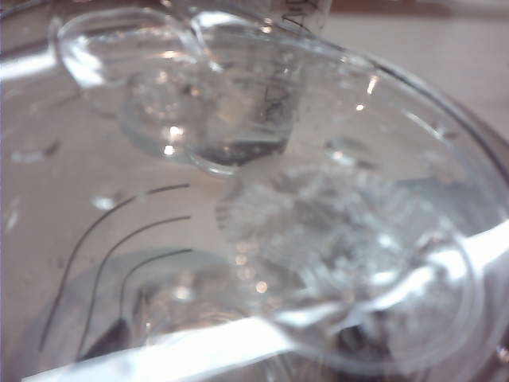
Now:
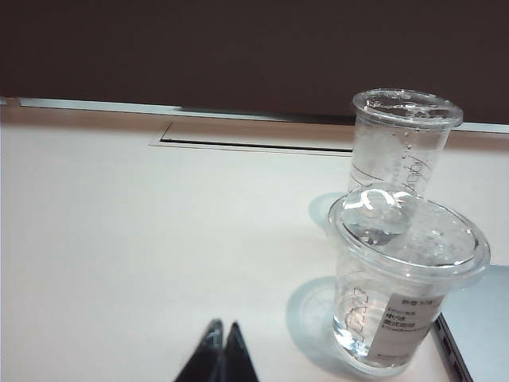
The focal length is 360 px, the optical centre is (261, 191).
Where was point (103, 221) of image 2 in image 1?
out of view
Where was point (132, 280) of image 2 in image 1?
out of view
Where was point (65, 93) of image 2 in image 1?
out of view
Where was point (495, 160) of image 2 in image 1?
[385, 28]
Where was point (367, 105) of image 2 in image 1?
out of view
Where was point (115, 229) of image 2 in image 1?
out of view
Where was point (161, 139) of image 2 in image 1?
out of view
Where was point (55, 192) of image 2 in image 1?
out of view
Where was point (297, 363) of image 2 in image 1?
out of view
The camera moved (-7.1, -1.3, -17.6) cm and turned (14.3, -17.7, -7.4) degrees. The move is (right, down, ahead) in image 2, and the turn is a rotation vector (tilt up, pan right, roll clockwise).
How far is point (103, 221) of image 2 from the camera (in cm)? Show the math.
Same point in image 1: out of view, so can't triangulate
Depth by eye ≈ 40.2 cm
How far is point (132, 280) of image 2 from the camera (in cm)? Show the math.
Same point in image 1: out of view, so can't triangulate
Depth by eye ≈ 32.5 cm
